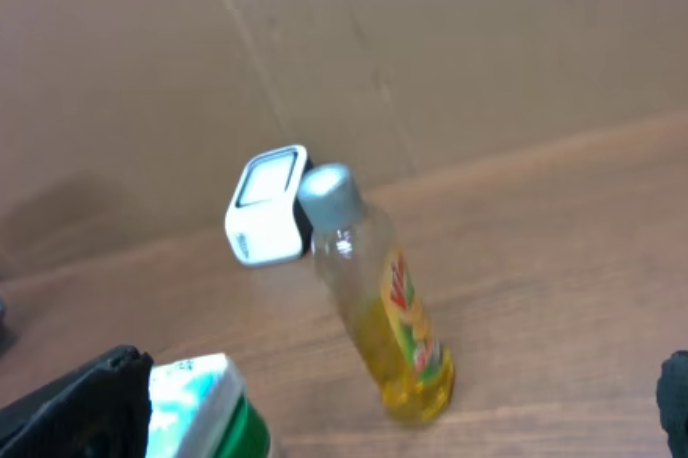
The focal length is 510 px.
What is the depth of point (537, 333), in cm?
34.6
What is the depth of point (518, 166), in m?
0.575
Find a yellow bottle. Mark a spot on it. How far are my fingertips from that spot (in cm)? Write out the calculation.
Where the fingertips would meet: at (416, 374), depth ≈ 9.5 cm
Yellow bottle: at (361, 268), depth ≈ 27.8 cm
Forward = object depth - fingertip depth = 27.8 - 9.5 = 18.3 cm
Right of the fingertips ≈ -3.0 cm
Down from the fingertips ≈ 0.9 cm
Distance = √(forward² + right² + down²) = √(18.3² + (-3.0)² + 0.9²) = 18.6 cm
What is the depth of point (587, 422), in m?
0.275
